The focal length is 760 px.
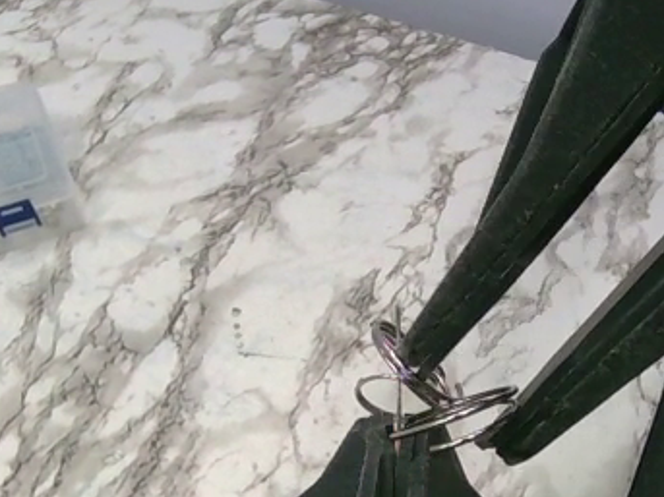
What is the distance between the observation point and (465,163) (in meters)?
0.607

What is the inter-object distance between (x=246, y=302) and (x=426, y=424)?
1.300ft

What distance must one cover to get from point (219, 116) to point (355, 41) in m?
0.158

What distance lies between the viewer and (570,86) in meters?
0.108

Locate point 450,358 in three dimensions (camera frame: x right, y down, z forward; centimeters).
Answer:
(7.5, 7.0, 47.4)

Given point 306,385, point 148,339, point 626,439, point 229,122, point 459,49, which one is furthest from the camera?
point 459,49

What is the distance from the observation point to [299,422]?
450 mm

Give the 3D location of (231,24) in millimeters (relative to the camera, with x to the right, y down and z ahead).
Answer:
(-92, -209, 763)

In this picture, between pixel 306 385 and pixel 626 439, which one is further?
pixel 306 385

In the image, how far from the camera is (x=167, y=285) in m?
0.535

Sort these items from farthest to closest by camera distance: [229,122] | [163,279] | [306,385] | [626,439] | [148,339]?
[229,122]
[163,279]
[148,339]
[306,385]
[626,439]

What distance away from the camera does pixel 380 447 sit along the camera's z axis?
0.119 metres

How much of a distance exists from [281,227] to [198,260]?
64mm

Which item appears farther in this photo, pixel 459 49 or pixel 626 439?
pixel 459 49

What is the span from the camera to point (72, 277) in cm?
54.5

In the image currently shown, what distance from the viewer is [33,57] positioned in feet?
2.424

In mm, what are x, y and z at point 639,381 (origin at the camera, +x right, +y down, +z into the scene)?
(194, 83, 453)

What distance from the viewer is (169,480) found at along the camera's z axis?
430mm

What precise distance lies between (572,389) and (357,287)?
0.406 meters

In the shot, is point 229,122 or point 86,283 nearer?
point 86,283

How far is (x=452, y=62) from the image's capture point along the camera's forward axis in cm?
70.6

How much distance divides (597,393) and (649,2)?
58mm

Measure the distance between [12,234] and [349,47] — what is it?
341mm
